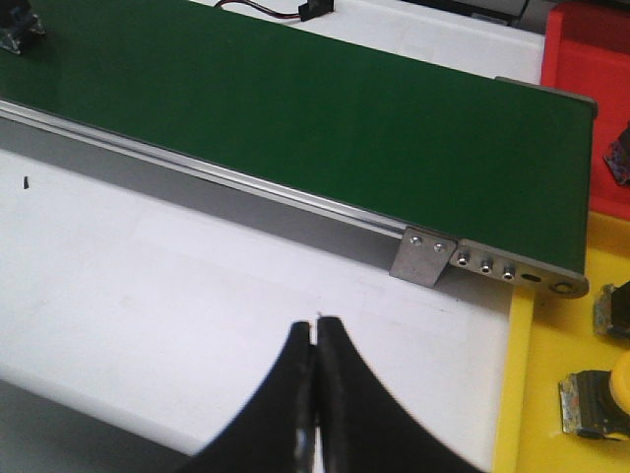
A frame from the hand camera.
Q: How would you describe where the yellow button at pixel 620,374 is, relative to the fingers, on all three gripper axes?
(A) right: 16 centimetres, up: 9 centimetres, forward: 12 centimetres
(B) left: 16 centimetres, up: 9 centimetres, forward: 12 centimetres
(C) left: 16 centimetres, down: 9 centimetres, forward: 12 centimetres
(D) right: 16 centimetres, down: 9 centimetres, forward: 12 centimetres
A: (D) right: 16 centimetres, down: 9 centimetres, forward: 12 centimetres
Q: How far must I push the gripper forward so the fingertips line up with the yellow tray at pixel 554,344?
(A) 19 centimetres
(B) 30 centimetres
A: (A) 19 centimetres
Q: Checking alignment with the yellow tray at pixel 554,344: does the arm go left or right?
(A) left
(B) right
A: (B) right
